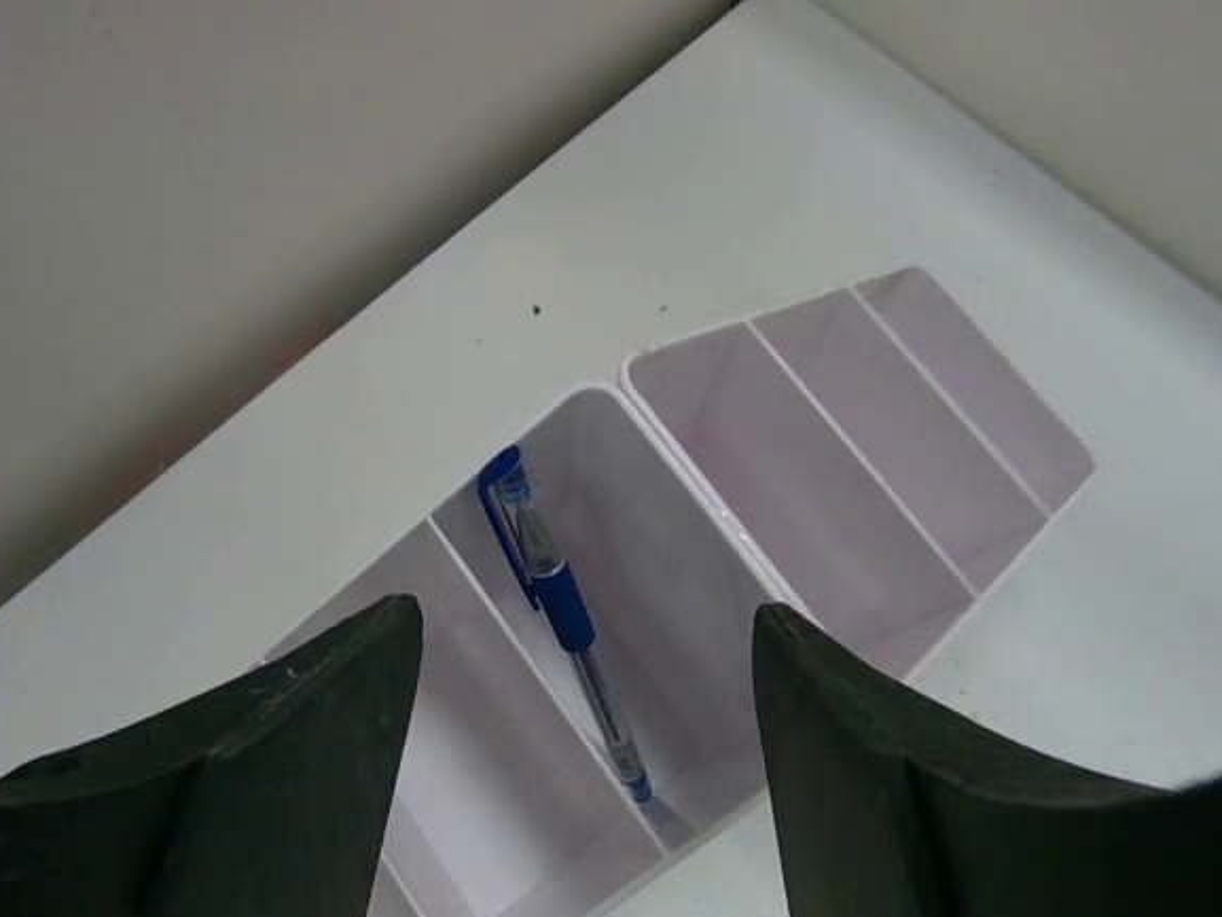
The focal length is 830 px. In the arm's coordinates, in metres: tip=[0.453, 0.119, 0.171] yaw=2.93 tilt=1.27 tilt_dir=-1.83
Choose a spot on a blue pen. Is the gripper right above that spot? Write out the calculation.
Blue pen: pixel (543, 572)
Spot straight below the gripper: (554, 678)
Gap right in the picture ≈ -0.004 m
Gap up in the picture ≈ 0.024 m
Picture right, in the arm's axes = (cos(yaw), sin(yaw)) = (cos(2.93), sin(2.93)) = (-0.978, 0.210)
Picture up, in the arm's axes = (-sin(yaw), cos(yaw)) = (-0.210, -0.978)
Move = gap right × picture right + gap up × picture up = -0.004 × (-0.978, 0.210) + 0.024 × (-0.210, -0.978) = (-0.001, -0.024) m
Target = tip + move = (0.453, 0.119) + (-0.001, -0.024) = (0.452, 0.095) m
Distance to move = √((-0.001)² + (-0.024)²) = 0.024 m
Lined up (within 0.02 m)? 0.024 ≥ 0.02, so no
